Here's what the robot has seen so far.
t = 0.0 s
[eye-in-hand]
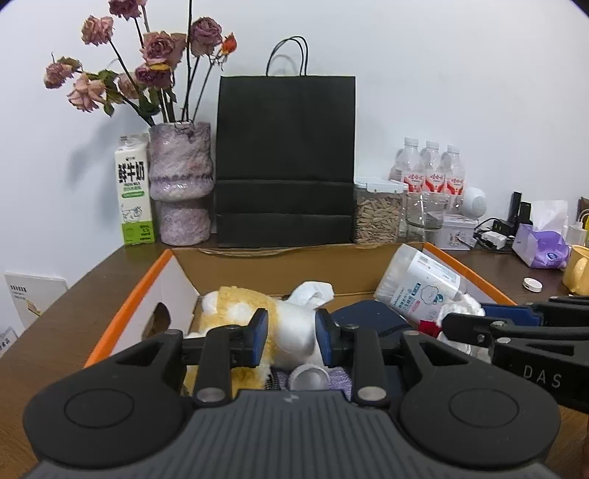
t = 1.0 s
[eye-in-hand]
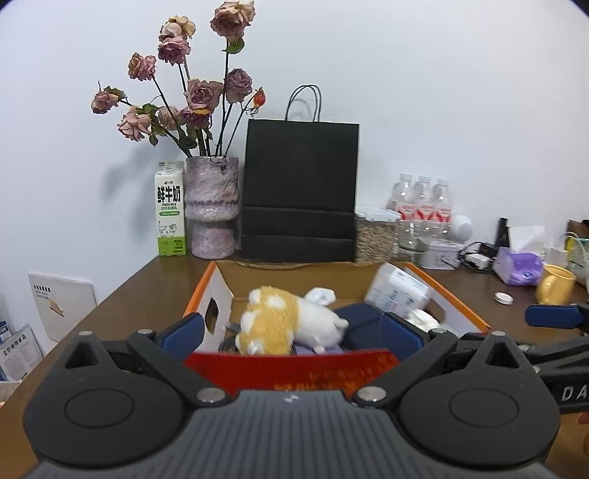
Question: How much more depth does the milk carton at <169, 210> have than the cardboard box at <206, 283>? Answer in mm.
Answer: 271

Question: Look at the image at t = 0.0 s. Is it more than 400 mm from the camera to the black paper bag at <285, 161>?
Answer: Yep.

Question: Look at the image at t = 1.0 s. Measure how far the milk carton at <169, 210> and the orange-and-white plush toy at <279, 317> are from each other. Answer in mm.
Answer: 472

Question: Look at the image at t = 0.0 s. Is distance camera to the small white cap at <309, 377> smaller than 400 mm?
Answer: Yep.

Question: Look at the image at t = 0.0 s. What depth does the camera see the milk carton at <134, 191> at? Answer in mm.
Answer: 491

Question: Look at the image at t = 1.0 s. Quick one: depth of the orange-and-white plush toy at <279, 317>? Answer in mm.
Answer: 279

